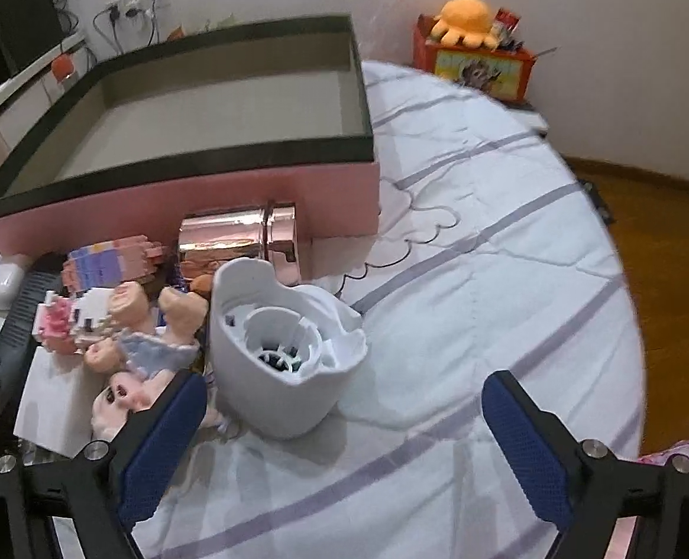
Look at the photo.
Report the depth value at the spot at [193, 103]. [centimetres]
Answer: 29.1
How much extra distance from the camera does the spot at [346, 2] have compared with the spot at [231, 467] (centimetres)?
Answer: 73.6
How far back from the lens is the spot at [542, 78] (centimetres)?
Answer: 101.4
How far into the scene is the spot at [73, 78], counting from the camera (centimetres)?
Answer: 73.9
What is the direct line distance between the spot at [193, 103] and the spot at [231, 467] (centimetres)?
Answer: 30.6
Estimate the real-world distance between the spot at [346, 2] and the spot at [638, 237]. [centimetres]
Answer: 138.1
